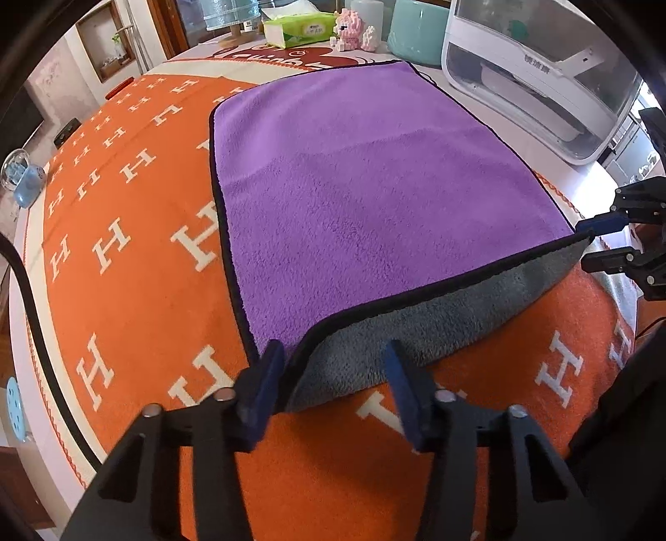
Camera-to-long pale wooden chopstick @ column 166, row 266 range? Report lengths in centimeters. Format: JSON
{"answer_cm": null}
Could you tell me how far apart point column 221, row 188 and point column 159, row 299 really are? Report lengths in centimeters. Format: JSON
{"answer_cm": 9.5}
